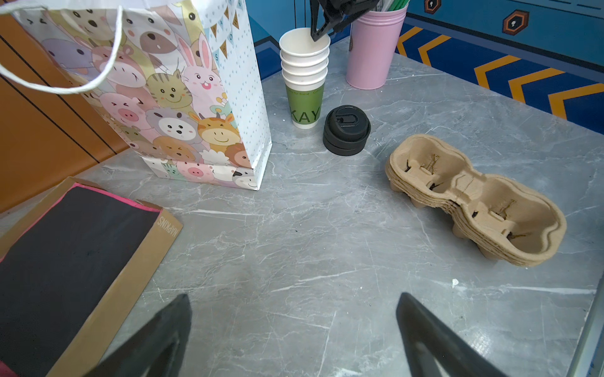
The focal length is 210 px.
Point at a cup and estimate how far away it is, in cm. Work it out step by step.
Location: (376, 28)
Edges: (350, 36), (394, 49)
Apparent size = √((394 − 350)² + (49 − 36)²) = 46 px
Physical size ≈ 10.4 cm
Depth = focal length × physical size / apparent size = 210 × 10.4 / 46 = 47.5 cm
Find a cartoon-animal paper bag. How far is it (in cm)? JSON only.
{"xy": [179, 97], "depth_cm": 24.9}
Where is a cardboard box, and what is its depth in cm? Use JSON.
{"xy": [86, 348], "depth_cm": 24.3}
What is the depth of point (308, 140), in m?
0.458
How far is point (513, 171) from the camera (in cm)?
38.4
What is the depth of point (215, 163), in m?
0.350
